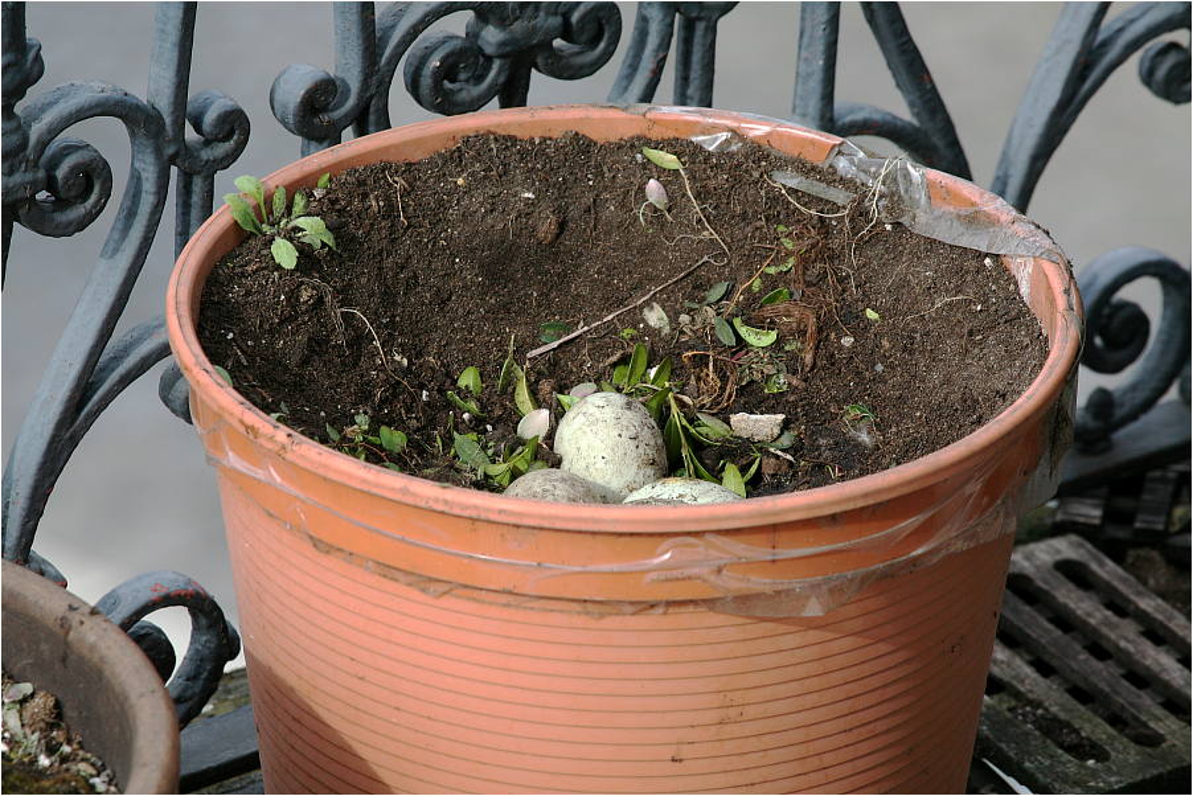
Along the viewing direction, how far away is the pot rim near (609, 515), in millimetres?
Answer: Depth: 798 millimetres.
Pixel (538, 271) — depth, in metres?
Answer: It's 1.095 metres away.
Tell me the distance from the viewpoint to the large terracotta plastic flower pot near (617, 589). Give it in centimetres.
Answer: Close to 81.3 centimetres.
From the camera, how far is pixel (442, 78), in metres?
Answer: About 1.138 metres from the camera.
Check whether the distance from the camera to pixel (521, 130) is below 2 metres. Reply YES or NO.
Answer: YES
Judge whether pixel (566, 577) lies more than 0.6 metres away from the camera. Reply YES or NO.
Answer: YES
